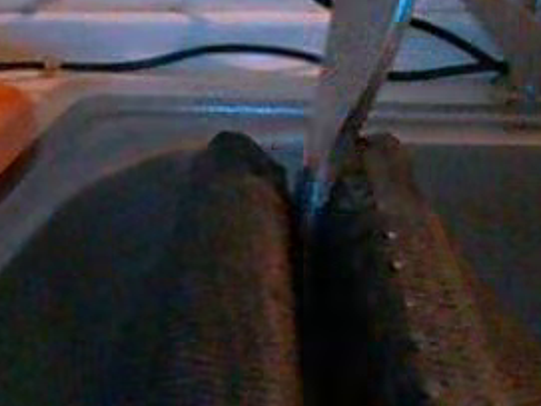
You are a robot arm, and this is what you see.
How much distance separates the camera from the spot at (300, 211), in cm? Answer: 8.5
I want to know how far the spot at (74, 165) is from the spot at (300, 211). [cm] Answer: 31.6
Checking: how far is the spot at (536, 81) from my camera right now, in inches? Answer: 17.1
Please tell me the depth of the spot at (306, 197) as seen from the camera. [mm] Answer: 85
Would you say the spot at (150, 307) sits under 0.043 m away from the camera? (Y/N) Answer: N
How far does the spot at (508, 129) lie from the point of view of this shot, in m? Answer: 0.419
